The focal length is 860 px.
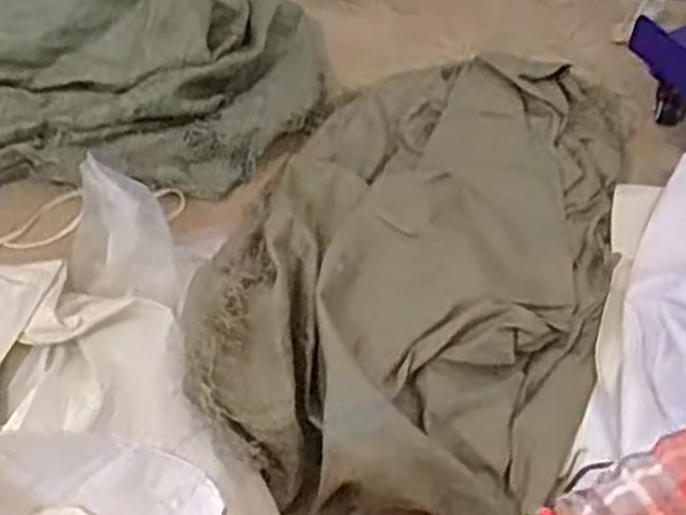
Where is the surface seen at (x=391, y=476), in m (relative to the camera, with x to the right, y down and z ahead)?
(0.043, 0.194, 0.767)

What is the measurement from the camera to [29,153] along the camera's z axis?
107.0cm

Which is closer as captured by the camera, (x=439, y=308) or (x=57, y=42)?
(x=439, y=308)

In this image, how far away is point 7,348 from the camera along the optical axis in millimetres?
885

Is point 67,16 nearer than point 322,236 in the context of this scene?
No

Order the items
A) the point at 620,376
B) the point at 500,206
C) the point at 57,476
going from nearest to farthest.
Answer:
1. the point at 57,476
2. the point at 620,376
3. the point at 500,206

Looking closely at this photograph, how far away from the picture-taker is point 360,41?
139.8 centimetres

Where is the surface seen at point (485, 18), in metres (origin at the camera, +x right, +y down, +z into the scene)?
(0.222, -0.373, 1.367)

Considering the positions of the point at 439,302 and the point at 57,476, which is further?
the point at 439,302

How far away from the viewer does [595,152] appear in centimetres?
112.1

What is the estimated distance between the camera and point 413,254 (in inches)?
38.20

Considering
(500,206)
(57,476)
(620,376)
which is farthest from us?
(500,206)

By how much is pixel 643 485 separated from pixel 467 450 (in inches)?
20.75

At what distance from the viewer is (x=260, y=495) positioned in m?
0.802

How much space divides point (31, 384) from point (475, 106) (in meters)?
0.651

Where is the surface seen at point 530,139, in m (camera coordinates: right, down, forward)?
(0.239, -0.151, 1.120)

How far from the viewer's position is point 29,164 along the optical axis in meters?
1.082

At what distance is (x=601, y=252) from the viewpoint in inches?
40.14

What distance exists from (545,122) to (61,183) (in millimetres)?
630

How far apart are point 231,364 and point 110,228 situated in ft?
0.835

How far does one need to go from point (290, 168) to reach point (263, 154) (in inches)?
2.42

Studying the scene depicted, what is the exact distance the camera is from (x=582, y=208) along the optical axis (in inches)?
41.98

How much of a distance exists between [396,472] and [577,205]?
460 millimetres
